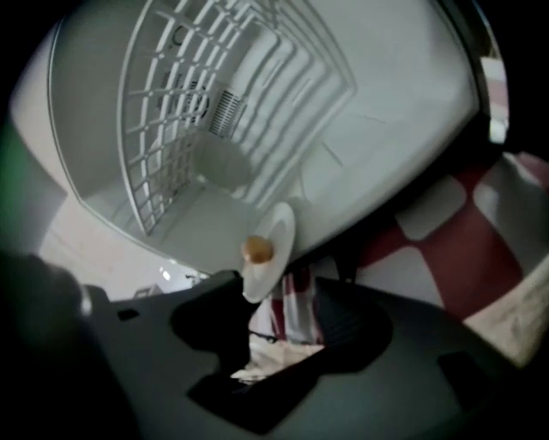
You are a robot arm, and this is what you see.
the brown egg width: 40 mm.
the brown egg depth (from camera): 159 mm.
